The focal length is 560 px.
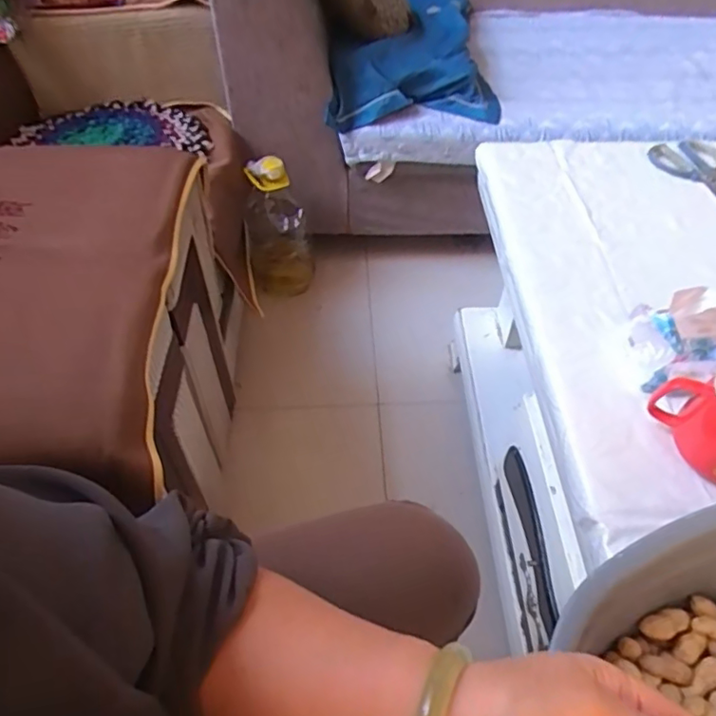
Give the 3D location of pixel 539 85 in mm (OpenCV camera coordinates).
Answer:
(448, -671, 1386)

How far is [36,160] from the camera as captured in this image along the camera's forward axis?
2.532 ft

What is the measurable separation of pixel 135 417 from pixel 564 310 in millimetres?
502

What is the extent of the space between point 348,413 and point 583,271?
0.626 m

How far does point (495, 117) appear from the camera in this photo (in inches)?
48.95

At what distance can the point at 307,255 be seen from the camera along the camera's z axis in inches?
56.93

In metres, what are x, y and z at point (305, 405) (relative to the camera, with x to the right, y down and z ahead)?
(-0.114, 0.102, 1.219)

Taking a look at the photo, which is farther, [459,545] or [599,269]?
[599,269]

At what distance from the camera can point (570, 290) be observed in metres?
0.712

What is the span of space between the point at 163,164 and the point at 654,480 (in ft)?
2.312

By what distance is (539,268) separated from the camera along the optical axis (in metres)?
0.747

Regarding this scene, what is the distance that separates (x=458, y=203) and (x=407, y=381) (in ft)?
1.507

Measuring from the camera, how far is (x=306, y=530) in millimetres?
503

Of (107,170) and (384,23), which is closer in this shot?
(107,170)

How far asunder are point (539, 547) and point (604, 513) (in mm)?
198

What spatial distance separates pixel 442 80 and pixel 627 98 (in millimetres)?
474

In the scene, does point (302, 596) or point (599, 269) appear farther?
point (599, 269)

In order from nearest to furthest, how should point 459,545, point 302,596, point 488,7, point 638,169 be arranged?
point 302,596, point 459,545, point 638,169, point 488,7

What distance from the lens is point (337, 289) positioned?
1.452 metres

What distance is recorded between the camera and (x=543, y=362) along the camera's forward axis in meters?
0.649

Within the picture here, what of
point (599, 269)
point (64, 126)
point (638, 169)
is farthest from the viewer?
point (64, 126)

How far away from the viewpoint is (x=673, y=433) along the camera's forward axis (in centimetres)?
55.2

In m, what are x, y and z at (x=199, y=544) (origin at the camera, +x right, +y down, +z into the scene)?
(-0.095, 0.112, 0.336)
